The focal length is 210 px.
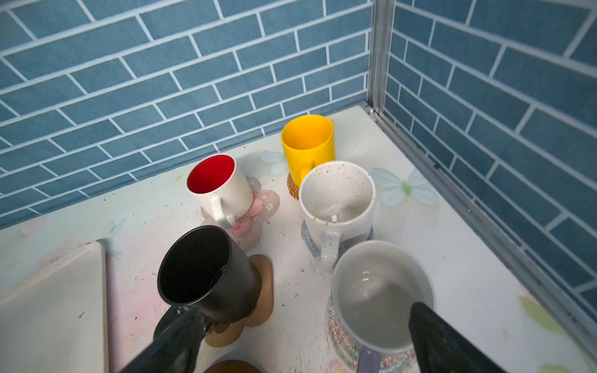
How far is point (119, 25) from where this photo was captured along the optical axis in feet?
1.131

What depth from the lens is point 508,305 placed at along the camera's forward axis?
0.783 feet

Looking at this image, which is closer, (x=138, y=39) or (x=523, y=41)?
(x=523, y=41)

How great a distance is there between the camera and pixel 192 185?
33.8 cm

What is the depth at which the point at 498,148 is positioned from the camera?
29.8 centimetres

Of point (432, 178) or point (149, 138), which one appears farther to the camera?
point (149, 138)

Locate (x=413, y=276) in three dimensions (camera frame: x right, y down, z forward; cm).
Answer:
(11.1, 7.7, 20.9)

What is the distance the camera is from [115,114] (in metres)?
0.429

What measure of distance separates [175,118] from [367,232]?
1.516 ft

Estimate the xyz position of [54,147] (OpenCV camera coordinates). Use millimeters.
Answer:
(-520, -91, 440)

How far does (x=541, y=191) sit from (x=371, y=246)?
0.786 ft

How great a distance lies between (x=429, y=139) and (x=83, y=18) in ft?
2.079

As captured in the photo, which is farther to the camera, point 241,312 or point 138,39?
point 138,39

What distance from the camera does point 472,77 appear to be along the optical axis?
0.303m

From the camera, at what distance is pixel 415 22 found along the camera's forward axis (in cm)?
37.3

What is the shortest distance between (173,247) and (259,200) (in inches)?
6.86

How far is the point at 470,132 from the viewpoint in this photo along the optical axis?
33.4cm

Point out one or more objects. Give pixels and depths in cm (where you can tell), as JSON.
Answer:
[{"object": "pink flower coaster", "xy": [258, 206], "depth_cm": 38.4}, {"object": "brown paw-print coaster", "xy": [265, 292], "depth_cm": 28.8}, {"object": "whitish spiral coaster", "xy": [336, 332], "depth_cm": 24.8}, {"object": "blue woven coaster", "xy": [307, 237]}, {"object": "rattan coaster", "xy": [293, 187]}]
